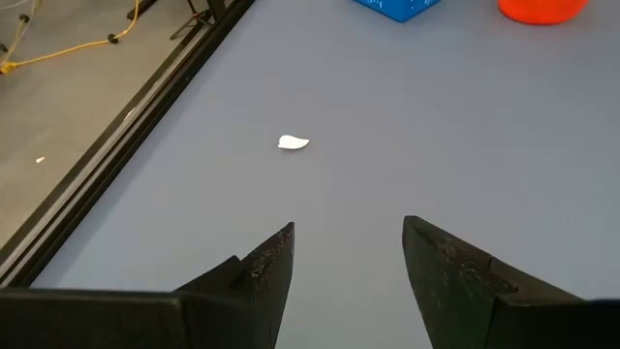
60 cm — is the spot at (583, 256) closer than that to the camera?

yes

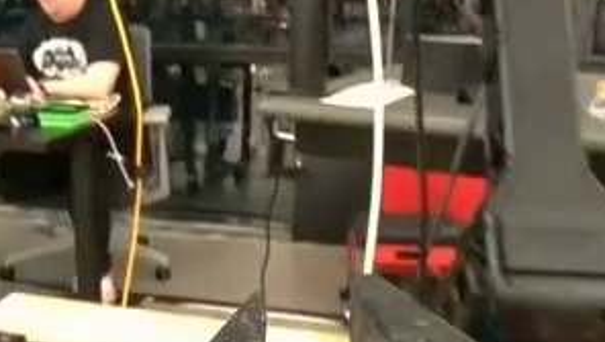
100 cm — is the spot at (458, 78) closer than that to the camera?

yes

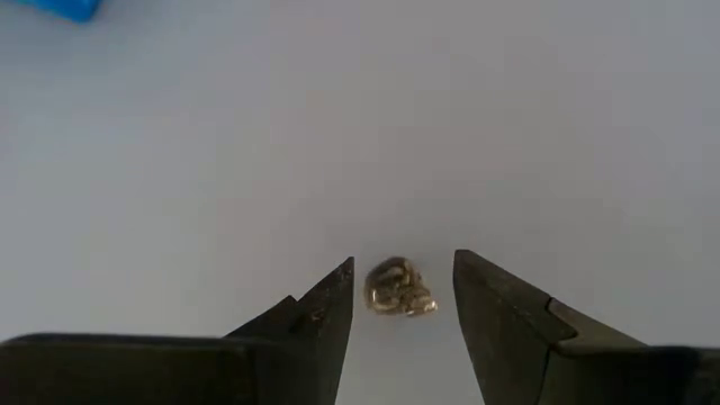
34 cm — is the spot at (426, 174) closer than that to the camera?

yes

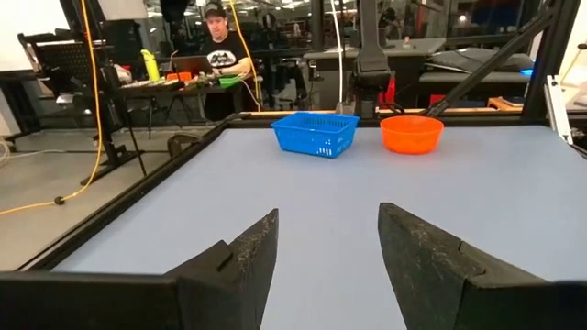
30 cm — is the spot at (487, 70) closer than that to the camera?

no

